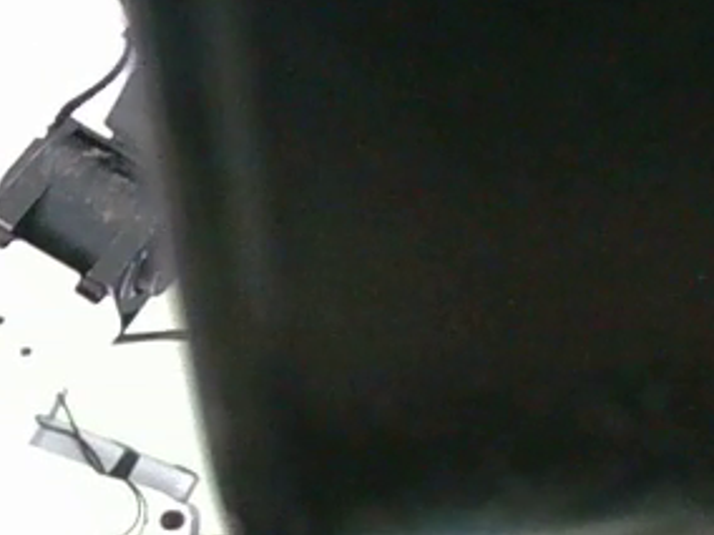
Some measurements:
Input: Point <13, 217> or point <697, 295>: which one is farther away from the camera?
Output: Point <13, 217>.
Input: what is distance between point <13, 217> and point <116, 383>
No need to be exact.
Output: 20 inches.
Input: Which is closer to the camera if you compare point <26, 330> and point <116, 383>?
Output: Point <26, 330>.
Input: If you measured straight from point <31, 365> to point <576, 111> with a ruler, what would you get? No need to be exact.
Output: 18 inches.
